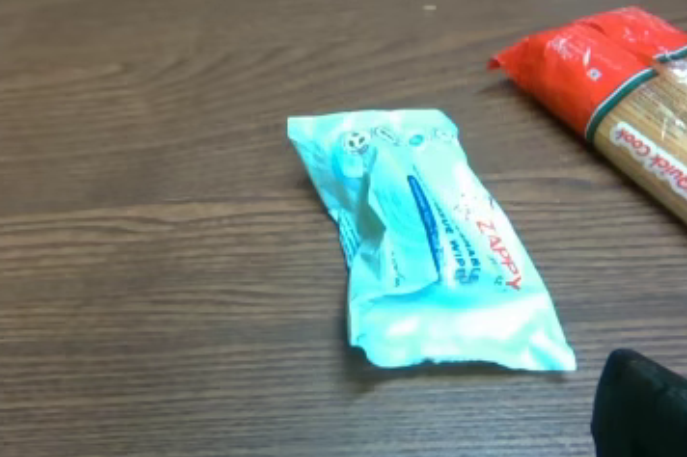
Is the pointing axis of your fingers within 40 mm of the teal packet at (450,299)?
no

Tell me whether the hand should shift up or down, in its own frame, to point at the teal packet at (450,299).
down

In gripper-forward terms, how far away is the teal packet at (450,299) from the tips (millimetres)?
117

